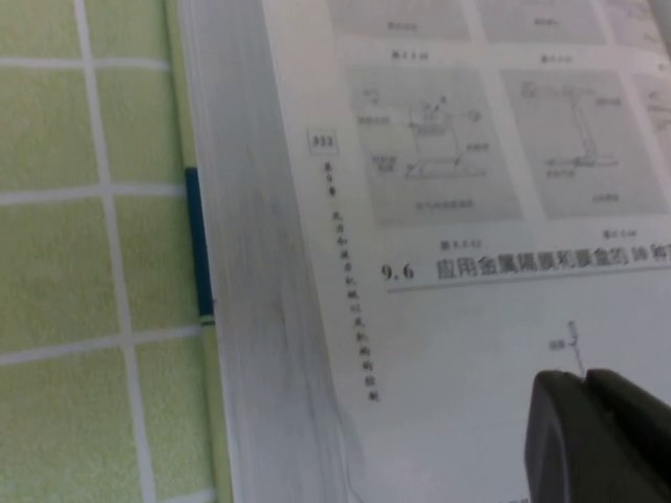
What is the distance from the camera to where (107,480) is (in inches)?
6.47

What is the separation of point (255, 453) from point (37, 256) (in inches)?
3.28

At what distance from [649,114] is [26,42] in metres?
0.232

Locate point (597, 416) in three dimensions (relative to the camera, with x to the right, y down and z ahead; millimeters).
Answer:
(38, 23, 92)

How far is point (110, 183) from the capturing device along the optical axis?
0.647ft

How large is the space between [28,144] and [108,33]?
5.2 cm

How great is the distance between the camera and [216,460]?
17.4cm

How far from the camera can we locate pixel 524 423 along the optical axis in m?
0.182

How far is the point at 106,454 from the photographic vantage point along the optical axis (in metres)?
0.166

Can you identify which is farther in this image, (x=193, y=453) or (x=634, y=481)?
(x=193, y=453)

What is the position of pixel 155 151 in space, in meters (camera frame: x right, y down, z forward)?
(-0.057, -0.036, 0.207)

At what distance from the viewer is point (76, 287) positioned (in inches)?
7.12

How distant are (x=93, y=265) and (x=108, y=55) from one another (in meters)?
0.077

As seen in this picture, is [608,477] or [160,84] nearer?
[608,477]

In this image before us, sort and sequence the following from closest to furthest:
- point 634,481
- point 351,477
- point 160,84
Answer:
point 634,481
point 351,477
point 160,84

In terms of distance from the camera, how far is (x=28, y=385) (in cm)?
16.6

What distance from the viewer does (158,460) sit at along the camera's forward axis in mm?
170

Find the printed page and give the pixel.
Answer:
(440, 157)
